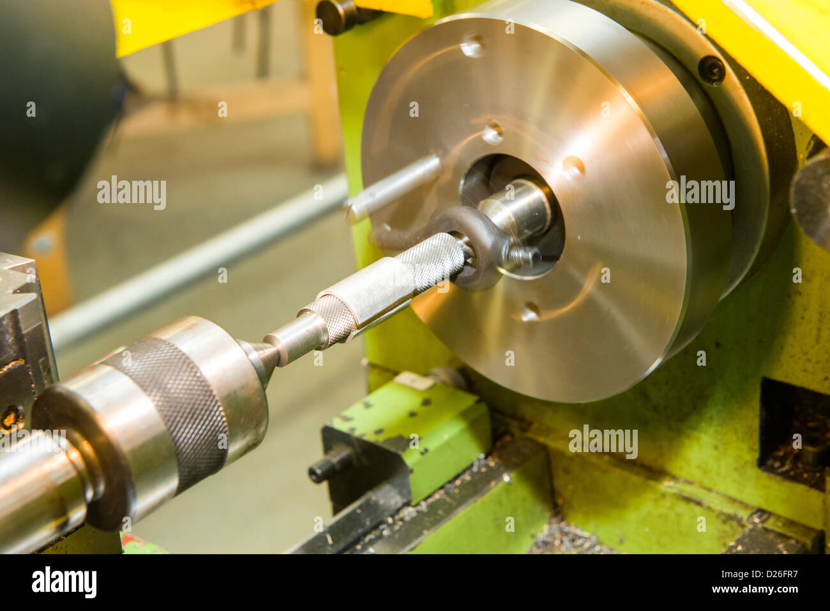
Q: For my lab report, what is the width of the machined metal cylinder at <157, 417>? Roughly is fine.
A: 7 cm
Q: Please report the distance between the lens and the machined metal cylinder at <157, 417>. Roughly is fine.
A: 49 cm
